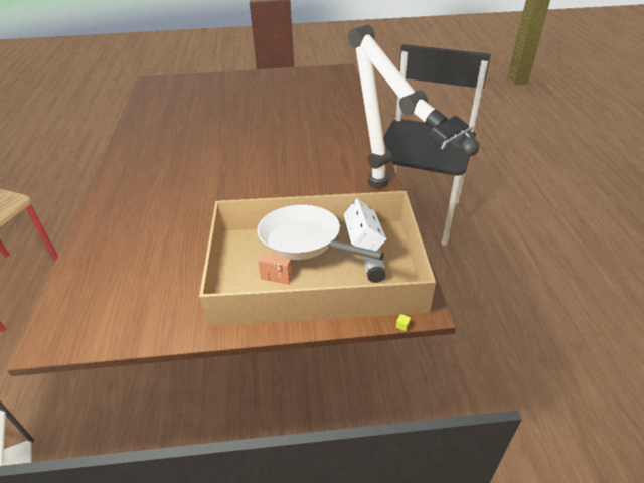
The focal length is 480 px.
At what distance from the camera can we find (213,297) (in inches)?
48.25

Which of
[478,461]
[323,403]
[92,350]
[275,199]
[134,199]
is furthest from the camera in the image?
[323,403]

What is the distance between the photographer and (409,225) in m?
1.489

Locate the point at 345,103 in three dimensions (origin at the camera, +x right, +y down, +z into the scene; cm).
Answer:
(11.1, -64.9, 227.3)

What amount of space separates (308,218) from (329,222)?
8.0cm

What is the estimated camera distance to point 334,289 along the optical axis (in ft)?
4.047

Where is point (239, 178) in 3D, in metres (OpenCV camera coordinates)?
(-0.309, -0.237, 1.823)

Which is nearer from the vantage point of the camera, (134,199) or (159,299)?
(159,299)

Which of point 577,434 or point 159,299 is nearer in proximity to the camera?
point 159,299

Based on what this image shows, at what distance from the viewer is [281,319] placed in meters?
1.300

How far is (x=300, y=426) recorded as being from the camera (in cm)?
180.2

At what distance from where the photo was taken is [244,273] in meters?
1.444

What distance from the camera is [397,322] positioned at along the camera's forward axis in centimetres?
127.0

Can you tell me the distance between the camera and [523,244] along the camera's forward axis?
8.277 feet

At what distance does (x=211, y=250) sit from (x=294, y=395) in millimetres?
804

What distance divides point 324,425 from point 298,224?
79.9 centimetres

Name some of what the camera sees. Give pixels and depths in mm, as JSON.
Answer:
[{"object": "pan", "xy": [305, 233], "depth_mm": 1460}, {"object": "box", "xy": [364, 226], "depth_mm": 1352}]

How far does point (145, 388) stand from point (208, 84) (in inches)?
58.83
